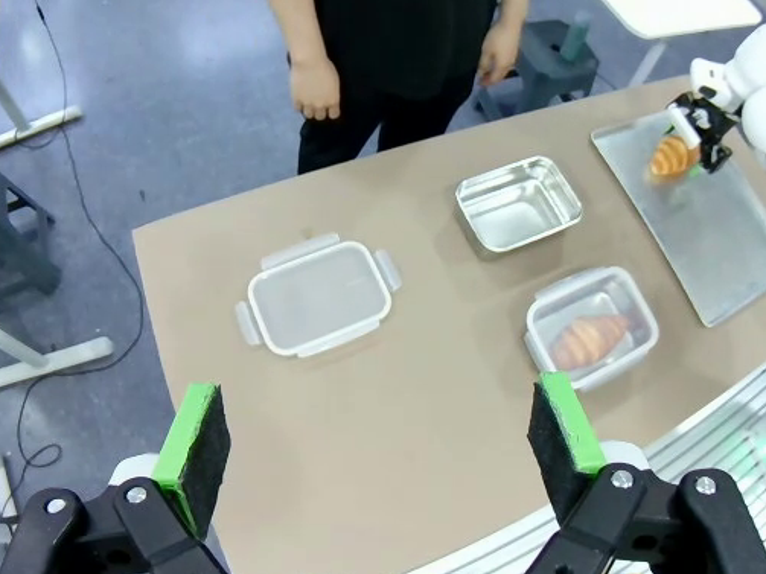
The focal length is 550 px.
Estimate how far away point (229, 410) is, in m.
0.70
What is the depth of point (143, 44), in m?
2.17
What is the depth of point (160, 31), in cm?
220.8
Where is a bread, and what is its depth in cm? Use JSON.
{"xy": [590, 338], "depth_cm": 74.4}
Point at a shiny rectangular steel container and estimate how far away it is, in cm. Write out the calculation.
Location: (517, 204)
Endpoints: (505, 167), (533, 241)
Apparent span = sqrt((533 - 505)^2 + (241 - 167)^2) = 79 px
True span ≈ 12.7 cm
Distance from the camera = focal length * true span / apparent span = 550 * 12.7 / 79 = 88.4 cm
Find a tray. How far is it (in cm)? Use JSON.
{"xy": [722, 245], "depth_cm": 87.9}
